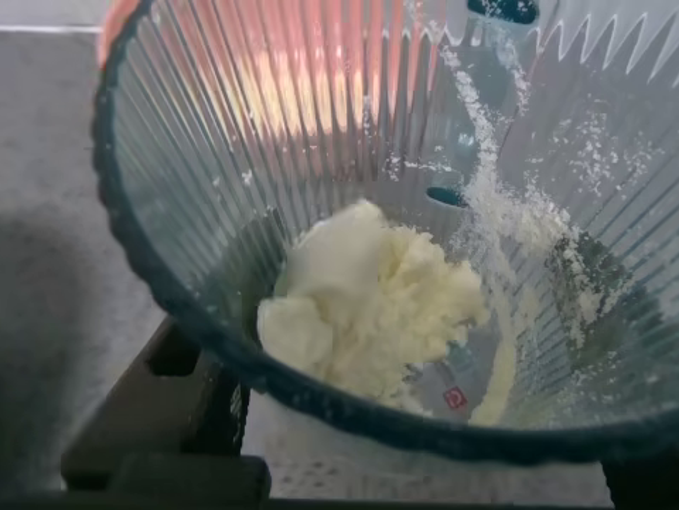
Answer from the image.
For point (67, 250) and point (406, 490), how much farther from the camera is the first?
5.6cm.
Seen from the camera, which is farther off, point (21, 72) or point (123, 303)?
Point (21, 72).
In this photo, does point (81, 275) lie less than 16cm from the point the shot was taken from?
No.
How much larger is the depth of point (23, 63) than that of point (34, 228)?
6.2cm.
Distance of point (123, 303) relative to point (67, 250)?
4.7cm.
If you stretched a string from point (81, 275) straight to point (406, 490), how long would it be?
19.0cm.
